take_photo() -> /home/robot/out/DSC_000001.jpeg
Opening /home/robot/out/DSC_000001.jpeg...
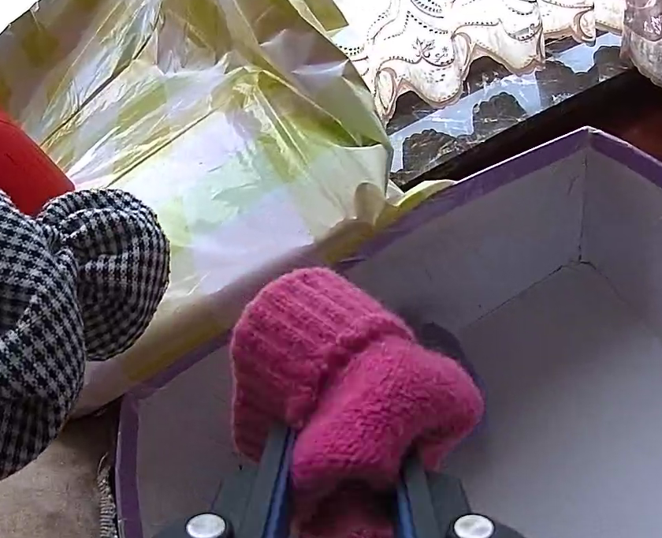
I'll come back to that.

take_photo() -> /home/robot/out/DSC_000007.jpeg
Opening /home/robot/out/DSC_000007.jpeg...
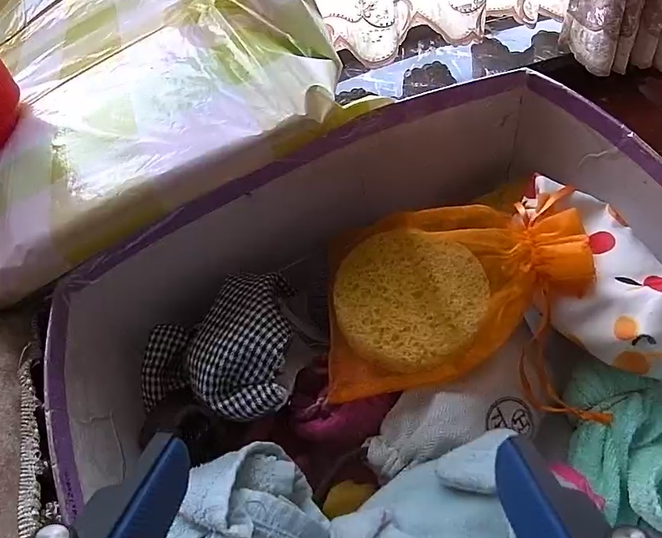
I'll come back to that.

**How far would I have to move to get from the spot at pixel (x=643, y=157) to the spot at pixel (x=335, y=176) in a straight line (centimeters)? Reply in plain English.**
Straight-line distance, the spot at pixel (x=643, y=157) to the spot at pixel (x=335, y=176): 17.2 cm.

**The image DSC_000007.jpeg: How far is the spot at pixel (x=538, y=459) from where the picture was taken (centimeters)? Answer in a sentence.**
Along the camera's viewing axis, the spot at pixel (x=538, y=459) is 9.6 cm out.

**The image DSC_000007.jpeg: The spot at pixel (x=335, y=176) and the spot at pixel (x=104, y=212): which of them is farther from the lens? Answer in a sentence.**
Comparing how far the spot at pixel (x=335, y=176) and the spot at pixel (x=104, y=212) are from the camera, the farther is the spot at pixel (x=335, y=176).

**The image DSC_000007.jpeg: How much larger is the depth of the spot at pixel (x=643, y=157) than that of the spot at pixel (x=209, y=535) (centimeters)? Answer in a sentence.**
With the spot at pixel (x=209, y=535) set to zero depth, the spot at pixel (x=643, y=157) sits at 4.5 cm.

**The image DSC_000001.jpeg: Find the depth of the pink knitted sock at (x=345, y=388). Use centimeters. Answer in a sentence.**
By my estimate, the pink knitted sock at (x=345, y=388) is 10.8 cm from the camera.

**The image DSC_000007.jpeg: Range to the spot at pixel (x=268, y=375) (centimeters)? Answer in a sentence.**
From where the picture was taken, the spot at pixel (x=268, y=375) is about 23.1 cm away.

